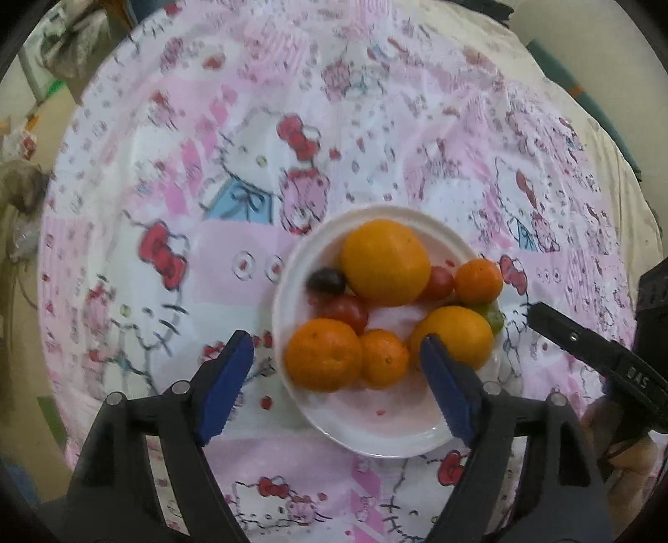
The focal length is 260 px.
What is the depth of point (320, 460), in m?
0.149
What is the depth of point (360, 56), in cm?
26.3
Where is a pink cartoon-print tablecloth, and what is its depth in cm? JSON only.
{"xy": [175, 138], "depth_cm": 17.2}
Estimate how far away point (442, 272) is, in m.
0.196
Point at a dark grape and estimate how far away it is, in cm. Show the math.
Location: (326, 281)
Opposite edges: (306, 280), (345, 282)
Apparent span = √((345 − 306)² + (282 − 280)²) = 39 px
Real span ≈ 2.7 cm
Depth = focal length × real span ÷ apparent span = 260 × 2.7 ÷ 39 = 18.0 cm
